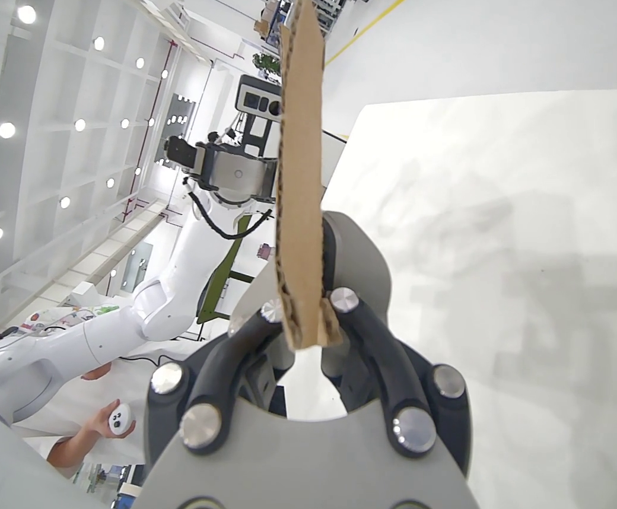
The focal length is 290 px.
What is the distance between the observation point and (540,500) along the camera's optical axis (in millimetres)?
153

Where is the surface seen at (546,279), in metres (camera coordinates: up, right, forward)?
(-0.018, 0.164, 0.182)

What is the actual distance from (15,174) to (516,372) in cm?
628.1

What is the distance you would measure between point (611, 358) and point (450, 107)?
12.08 inches

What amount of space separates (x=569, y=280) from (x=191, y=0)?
6309 mm

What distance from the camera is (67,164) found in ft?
16.250

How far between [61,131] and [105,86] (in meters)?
1.194

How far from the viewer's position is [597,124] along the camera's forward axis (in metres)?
0.165

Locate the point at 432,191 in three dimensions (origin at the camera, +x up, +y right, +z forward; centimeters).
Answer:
(7.6, 14.7, 32.1)

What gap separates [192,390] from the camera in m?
0.073

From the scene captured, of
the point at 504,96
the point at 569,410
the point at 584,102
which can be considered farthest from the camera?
the point at 504,96

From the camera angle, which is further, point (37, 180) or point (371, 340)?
point (37, 180)

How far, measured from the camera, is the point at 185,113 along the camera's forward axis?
623.2cm

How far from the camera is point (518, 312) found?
0.196 m

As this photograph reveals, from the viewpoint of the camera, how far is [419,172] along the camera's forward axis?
35.4 cm

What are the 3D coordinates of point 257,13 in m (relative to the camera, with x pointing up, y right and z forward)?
(4.199, -0.911, 4.424)

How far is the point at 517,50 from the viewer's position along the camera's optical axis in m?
0.971

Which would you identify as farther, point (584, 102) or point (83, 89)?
point (83, 89)

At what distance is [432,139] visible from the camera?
0.344 meters

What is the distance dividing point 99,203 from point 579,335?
25.285 ft

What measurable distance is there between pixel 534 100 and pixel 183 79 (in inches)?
295.32

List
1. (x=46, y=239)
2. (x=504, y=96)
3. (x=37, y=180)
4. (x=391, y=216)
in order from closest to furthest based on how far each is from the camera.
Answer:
(x=504, y=96), (x=391, y=216), (x=37, y=180), (x=46, y=239)
